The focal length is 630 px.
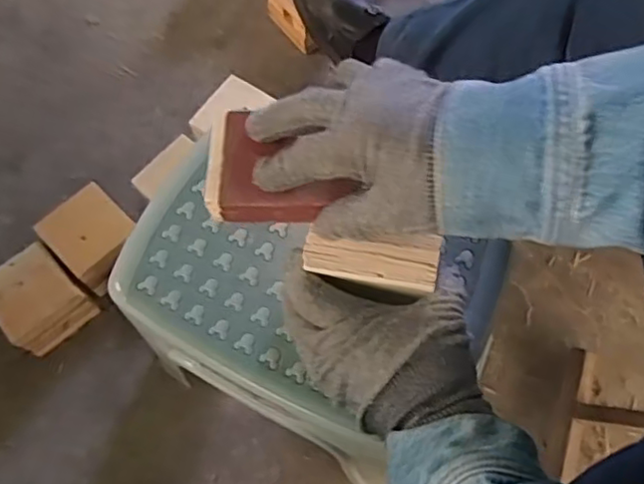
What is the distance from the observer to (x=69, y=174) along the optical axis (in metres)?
0.921

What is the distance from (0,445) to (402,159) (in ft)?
2.277

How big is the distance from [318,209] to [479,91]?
5.04 inches

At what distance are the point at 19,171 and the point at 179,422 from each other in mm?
436

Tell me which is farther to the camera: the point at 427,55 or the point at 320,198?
the point at 427,55

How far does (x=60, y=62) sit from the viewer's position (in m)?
0.996

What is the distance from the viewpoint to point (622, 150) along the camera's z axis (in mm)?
318

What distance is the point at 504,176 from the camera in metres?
0.338

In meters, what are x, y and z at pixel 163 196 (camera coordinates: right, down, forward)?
(-0.140, -0.041, 0.572)

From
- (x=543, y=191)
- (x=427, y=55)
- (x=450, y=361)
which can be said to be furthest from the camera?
(x=427, y=55)

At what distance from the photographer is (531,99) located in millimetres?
340

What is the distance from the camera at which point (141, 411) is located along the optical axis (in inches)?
31.58

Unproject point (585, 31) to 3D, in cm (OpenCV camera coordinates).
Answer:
(22.6, -18.1, 52.9)

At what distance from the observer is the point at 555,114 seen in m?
0.330

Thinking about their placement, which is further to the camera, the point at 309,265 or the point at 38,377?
the point at 38,377

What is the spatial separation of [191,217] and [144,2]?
630 mm

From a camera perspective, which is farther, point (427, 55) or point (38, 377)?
point (38, 377)

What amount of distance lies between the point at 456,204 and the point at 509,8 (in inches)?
14.17

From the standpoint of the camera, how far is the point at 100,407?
808 millimetres

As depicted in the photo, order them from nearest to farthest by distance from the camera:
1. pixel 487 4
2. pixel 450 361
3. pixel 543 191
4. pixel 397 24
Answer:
pixel 543 191, pixel 450 361, pixel 487 4, pixel 397 24

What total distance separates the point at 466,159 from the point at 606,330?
553 mm

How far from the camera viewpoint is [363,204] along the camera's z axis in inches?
15.05

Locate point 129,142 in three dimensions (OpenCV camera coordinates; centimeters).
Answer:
(-27.8, -14.5, 93.5)
